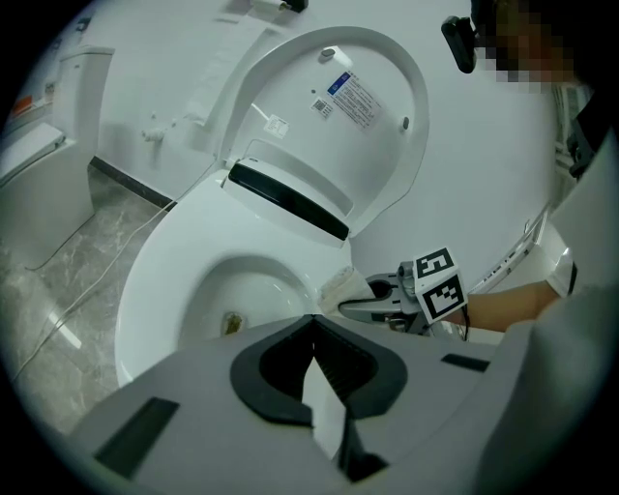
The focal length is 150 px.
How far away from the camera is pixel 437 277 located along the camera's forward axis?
143 millimetres

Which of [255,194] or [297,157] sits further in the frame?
[297,157]

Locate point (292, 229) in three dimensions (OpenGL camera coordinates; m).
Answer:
(-0.036, 0.035, -0.301)

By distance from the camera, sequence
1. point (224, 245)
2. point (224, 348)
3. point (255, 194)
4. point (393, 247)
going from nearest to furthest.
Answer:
point (224, 348)
point (224, 245)
point (255, 194)
point (393, 247)

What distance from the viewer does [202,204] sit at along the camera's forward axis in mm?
208

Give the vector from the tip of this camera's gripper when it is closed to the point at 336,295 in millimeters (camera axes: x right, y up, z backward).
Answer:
(35, -27, -120)

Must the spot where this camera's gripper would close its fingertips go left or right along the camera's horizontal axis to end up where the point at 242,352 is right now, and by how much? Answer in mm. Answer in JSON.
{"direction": "left", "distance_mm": 41}

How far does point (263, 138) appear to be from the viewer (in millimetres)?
270

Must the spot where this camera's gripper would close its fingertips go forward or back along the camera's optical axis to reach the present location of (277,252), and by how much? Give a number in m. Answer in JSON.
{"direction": "forward", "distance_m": 0.166}

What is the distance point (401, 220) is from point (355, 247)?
0.908ft

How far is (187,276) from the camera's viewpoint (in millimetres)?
151

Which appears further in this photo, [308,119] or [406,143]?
[406,143]

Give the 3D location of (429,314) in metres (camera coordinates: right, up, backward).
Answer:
(0.160, -0.092, -0.152)

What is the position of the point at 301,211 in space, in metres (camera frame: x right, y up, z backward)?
(-0.018, 0.073, -0.297)

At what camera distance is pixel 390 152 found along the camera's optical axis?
0.324m

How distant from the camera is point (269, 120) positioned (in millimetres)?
251

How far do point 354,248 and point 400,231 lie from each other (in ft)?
0.878

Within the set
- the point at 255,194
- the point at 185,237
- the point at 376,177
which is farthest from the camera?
the point at 376,177

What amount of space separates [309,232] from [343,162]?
20.0 cm

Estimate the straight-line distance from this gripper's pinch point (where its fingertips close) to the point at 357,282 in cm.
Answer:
13.4

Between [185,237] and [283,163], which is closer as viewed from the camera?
[185,237]

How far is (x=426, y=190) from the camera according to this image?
56.1cm

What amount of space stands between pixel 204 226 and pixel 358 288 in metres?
0.264

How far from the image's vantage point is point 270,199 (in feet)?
0.885

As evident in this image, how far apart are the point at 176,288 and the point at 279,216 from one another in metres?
0.209

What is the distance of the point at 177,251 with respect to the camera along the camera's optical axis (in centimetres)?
15.3

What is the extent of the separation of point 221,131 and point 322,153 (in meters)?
0.426
